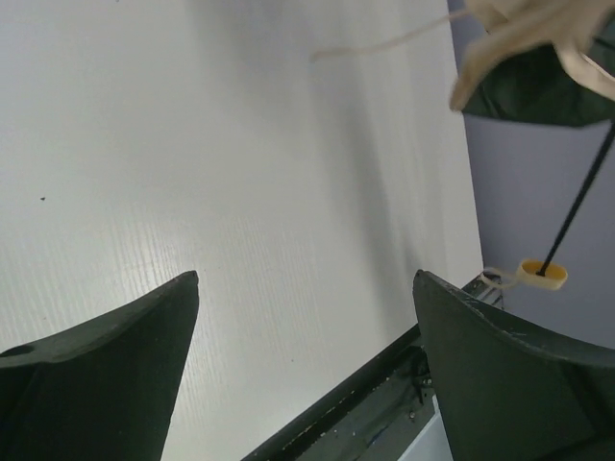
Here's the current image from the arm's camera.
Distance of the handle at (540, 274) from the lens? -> approx. 470 millimeters
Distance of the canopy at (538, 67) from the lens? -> approx. 272 millimeters
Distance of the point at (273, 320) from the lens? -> approx. 380 millimeters
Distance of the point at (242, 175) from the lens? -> approx. 362 millimeters
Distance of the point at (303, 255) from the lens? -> approx. 414 millimeters
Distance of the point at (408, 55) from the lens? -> approx. 609 millimeters
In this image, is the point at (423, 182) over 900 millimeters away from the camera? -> no
